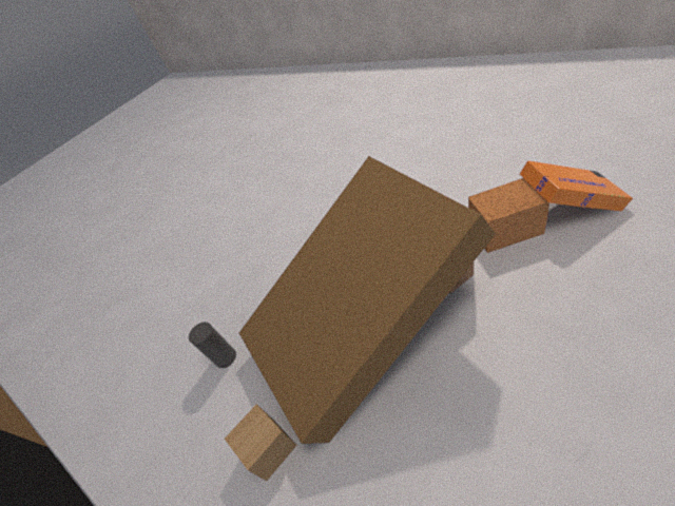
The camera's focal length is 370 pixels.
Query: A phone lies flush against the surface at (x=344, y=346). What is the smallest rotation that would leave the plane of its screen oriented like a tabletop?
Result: 26 deg
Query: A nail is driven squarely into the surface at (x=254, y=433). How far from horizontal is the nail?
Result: 90 deg
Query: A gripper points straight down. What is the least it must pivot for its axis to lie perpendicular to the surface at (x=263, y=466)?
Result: 90 deg
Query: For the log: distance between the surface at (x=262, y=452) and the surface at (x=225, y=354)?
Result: 121 mm
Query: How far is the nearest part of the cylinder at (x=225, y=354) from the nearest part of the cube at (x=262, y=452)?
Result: 82 mm
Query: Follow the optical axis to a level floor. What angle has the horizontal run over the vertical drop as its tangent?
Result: 46 deg
